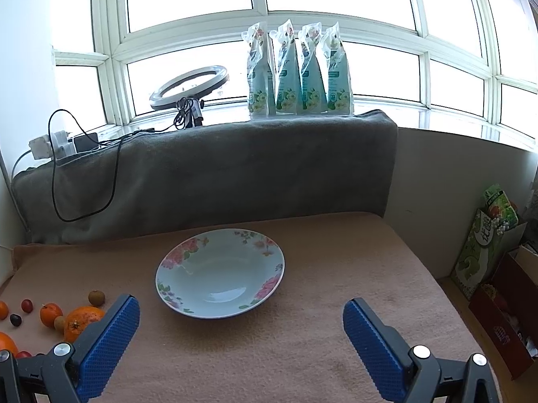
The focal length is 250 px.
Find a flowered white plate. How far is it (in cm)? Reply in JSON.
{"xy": [219, 274], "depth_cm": 35.6}
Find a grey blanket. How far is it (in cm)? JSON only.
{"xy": [297, 166], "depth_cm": 38.9}
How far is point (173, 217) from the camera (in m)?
0.426
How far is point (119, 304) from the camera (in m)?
0.094
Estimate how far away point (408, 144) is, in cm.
36.5
